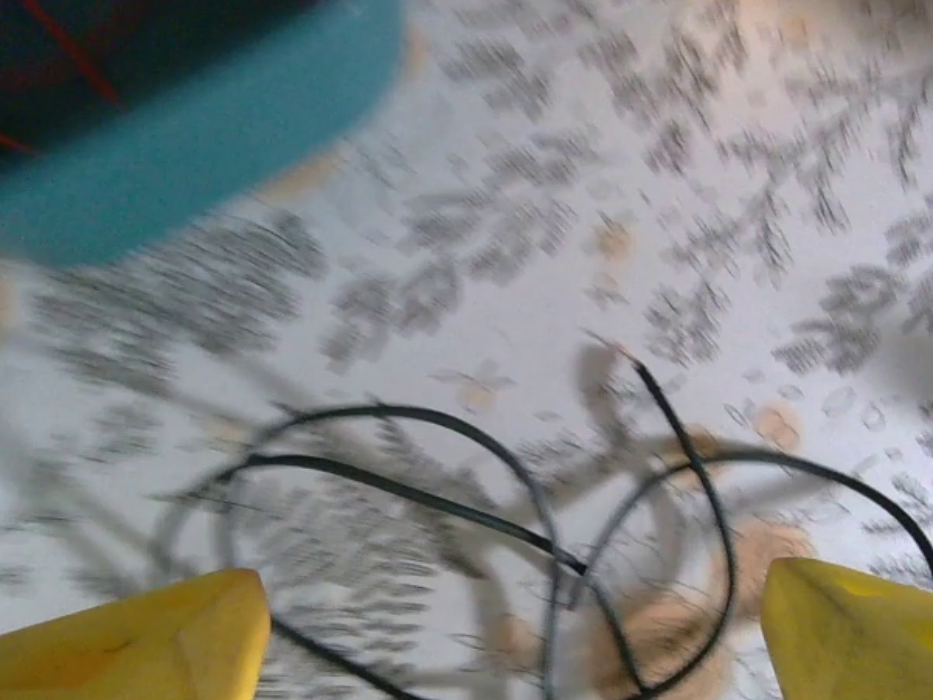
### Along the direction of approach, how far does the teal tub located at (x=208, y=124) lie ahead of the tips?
7 cm

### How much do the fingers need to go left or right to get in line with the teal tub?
7 cm to the left

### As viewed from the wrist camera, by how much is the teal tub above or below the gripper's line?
6 cm up

